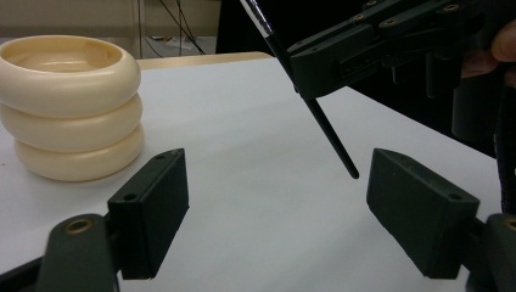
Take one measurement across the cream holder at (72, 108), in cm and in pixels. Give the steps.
True span ~ 12.9 cm
Edges: (71, 37), (71, 180)
Span in pixels = 180 - 37 = 143 px
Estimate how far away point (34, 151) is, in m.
0.21
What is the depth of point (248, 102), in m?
0.42
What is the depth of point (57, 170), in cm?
21.3
